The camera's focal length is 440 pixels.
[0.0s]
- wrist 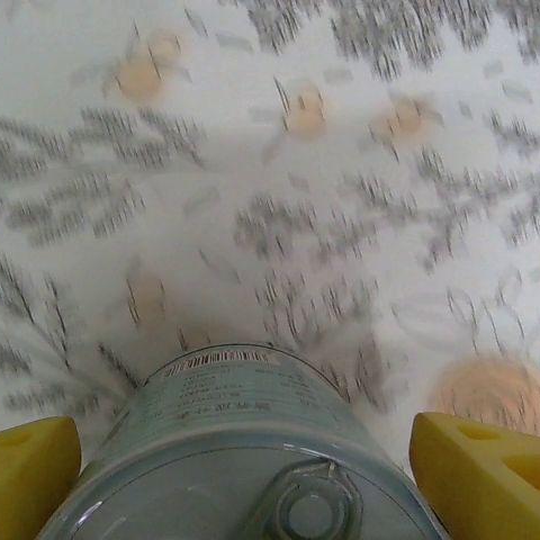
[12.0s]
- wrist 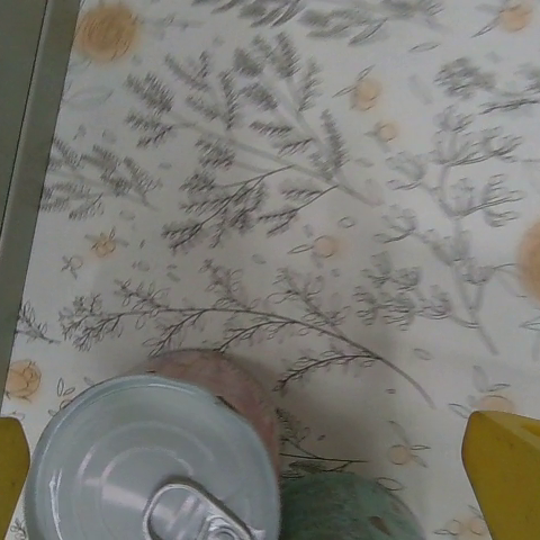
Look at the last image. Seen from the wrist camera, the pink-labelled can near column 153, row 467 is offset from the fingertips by 26 mm to the left.
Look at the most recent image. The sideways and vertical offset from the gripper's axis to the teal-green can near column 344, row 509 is 34 mm to the right and 64 mm down.
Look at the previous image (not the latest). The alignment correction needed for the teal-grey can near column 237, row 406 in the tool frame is 2 mm to the left and 22 mm up.
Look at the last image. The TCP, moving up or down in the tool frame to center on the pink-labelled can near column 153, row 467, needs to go 31 mm down.
